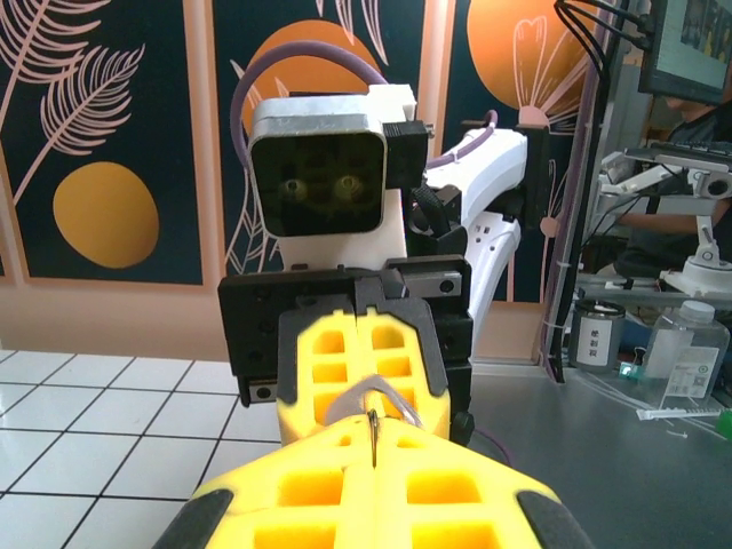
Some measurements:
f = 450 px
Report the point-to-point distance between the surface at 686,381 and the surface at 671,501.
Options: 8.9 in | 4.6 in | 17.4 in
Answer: 8.9 in
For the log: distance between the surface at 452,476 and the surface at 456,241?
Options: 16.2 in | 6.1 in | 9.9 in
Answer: 9.9 in
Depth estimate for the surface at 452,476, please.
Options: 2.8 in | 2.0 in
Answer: 2.8 in
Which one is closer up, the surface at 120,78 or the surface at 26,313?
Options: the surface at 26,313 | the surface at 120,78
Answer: the surface at 120,78
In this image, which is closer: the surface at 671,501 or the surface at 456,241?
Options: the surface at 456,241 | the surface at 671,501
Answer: the surface at 456,241
